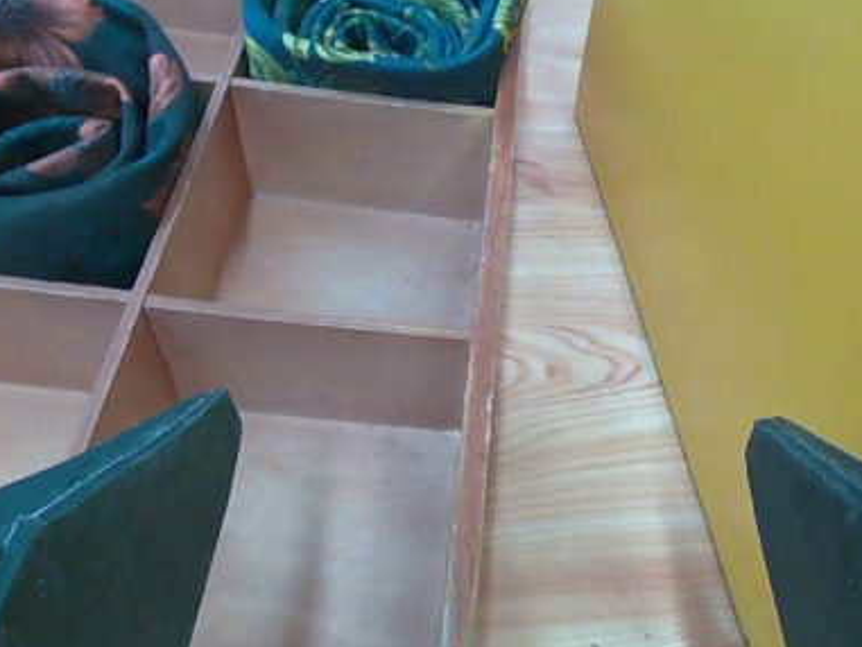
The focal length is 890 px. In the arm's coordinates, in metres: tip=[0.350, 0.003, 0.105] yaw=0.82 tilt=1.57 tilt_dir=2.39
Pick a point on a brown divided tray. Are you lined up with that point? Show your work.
Brown divided tray: at (324, 272)
Where the gripper would land if it went straight down: (478, 543)
Offset right in the image ≈ -0.051 m
Offset up in the image ≈ 0.110 m
Image right, in the arm's axes = (cos(yaw), sin(yaw)) = (cos(0.82), sin(0.82)) = (0.682, 0.731)
Image up, in the arm's axes = (-sin(yaw), cos(yaw)) = (-0.731, 0.682)
Move = offset right × image right + offset up × image up = -0.051 × (0.682, 0.731) + 0.110 × (-0.731, 0.682) = (-0.115, 0.038) m
Target = tip + move = (0.350, 0.003) + (-0.115, 0.038) = (0.235, 0.041) m
Distance to move = √((-0.115)² + 0.038²) = 0.121 m
Lined up (within 0.02 m)? 0.121 ≥ 0.02, so no
